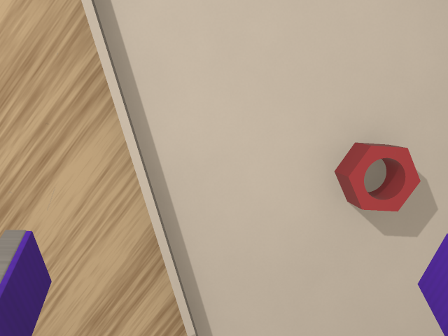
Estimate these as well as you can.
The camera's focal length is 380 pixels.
How much distance lies between the nut at <392, 183> and point <388, 109>, point to point?
(1) 1.4 cm (2) 0.7 cm (3) 3.1 cm
3
What's the range from the camera to the tray at <276, 139>?
(1) 16.1 cm (2) 32.8 cm
1
What depth does the camera see point <57, 187> at?
(1) 29.6 cm (2) 15.5 cm (3) 56.7 cm (4) 8.1 cm
2
What distance is the nut at <392, 183> from the camera at?
(1) 16.3 cm (2) 7.6 cm
1
Measure how much further back point <404, 320> is relative to point <262, 78>.
(1) 10.0 cm (2) 4.1 cm (3) 2.6 cm (4) 6.4 cm
3
In this photo, does point <176, 232> lie less than 40 cm from the point the shot was taken from?
(1) No (2) Yes
2
